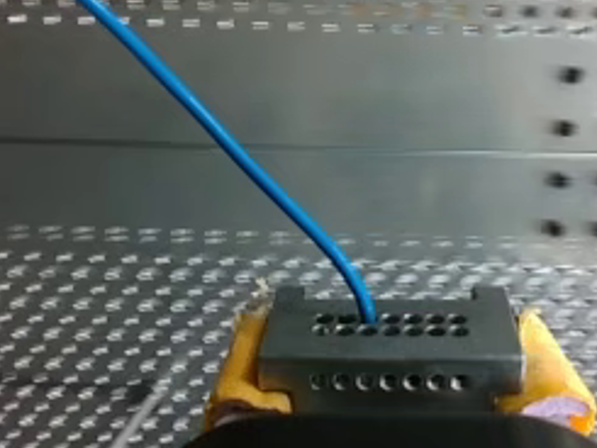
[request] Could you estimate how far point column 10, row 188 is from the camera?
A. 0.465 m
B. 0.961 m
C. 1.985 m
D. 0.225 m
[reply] A
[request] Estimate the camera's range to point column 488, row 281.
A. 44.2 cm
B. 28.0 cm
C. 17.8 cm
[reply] A
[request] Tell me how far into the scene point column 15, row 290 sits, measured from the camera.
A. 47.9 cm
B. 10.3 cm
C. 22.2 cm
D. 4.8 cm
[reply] A
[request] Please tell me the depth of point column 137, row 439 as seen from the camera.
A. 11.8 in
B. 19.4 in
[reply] B
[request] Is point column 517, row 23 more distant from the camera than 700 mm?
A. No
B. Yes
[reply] A
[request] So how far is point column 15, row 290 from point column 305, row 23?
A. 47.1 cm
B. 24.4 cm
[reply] B
